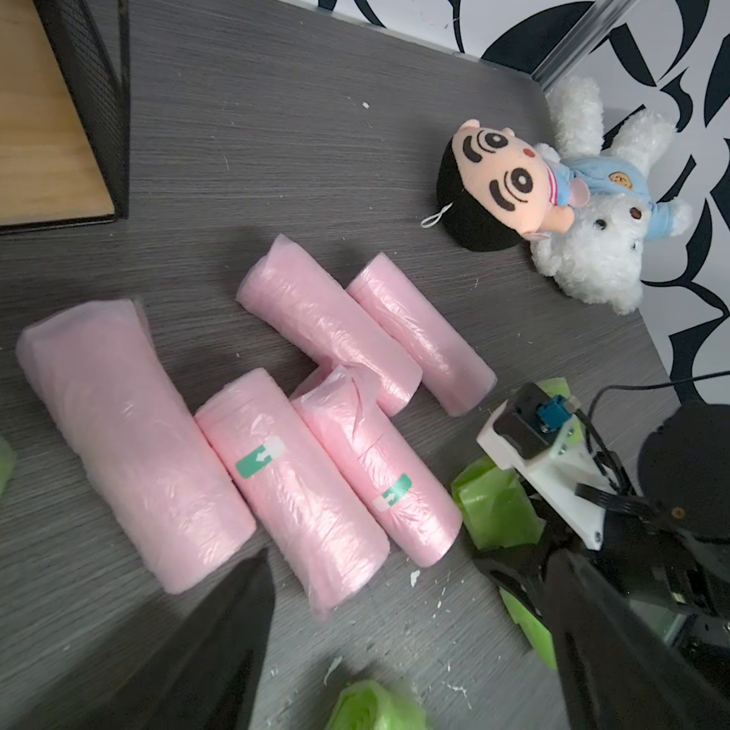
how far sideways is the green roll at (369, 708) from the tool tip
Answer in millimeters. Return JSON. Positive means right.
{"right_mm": -19}
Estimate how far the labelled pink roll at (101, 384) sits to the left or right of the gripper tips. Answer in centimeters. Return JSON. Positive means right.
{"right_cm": -14.5}
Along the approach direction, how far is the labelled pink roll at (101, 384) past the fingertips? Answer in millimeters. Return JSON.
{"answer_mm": 106}
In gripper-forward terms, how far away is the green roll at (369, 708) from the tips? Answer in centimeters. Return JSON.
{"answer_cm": 5.7}
